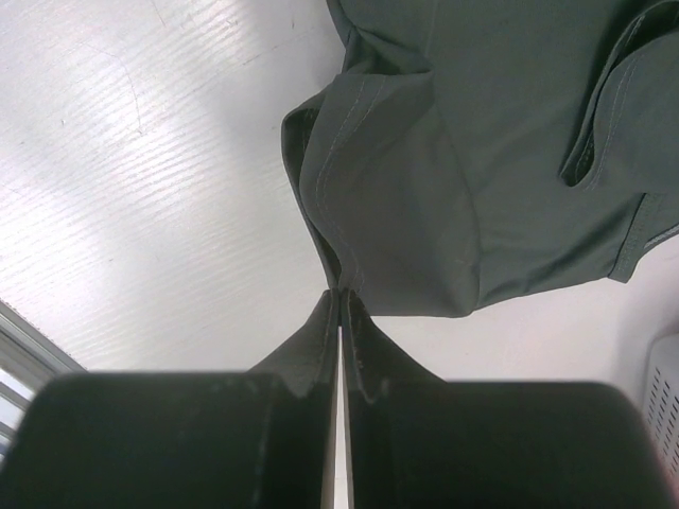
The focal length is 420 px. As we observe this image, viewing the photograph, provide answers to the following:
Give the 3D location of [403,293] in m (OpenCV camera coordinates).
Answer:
(0.040, 0.021, 0.263)

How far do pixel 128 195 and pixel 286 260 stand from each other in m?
0.094

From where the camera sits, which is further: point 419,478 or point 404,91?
point 404,91

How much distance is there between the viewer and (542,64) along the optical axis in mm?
216

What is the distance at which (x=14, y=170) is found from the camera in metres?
0.206

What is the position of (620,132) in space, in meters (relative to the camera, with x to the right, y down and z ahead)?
(0.163, -0.075, 0.240)

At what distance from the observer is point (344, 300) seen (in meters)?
0.136

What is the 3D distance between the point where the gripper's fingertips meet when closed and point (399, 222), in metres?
0.101

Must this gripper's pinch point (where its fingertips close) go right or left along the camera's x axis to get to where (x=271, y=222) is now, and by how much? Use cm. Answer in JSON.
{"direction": "left", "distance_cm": 3.9}

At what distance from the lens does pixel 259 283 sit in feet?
0.852

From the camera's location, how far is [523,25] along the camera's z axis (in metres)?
0.205

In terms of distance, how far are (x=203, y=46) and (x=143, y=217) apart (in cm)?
9.6

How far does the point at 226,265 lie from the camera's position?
25.0 cm

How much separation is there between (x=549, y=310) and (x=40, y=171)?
13.34 inches

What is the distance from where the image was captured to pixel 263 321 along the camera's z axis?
0.275 metres

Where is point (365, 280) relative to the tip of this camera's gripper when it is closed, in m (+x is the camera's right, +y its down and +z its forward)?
(0.016, -0.005, 0.098)

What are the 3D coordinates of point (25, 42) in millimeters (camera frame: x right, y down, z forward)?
(-139, -96, 182)

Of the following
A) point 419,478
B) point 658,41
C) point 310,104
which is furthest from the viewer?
point 658,41

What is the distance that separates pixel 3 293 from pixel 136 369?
90mm

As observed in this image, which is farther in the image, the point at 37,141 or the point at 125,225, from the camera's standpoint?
the point at 125,225

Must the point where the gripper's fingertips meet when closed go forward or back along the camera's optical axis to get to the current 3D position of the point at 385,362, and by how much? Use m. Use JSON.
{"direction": "back", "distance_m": 0.065}

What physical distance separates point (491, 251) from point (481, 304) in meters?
0.043

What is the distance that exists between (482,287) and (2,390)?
12.90 inches

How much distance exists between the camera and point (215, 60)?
0.642 feet

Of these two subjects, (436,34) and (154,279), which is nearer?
(436,34)

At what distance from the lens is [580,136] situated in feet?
0.775

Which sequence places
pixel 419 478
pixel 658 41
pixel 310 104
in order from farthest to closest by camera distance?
pixel 658 41 → pixel 310 104 → pixel 419 478
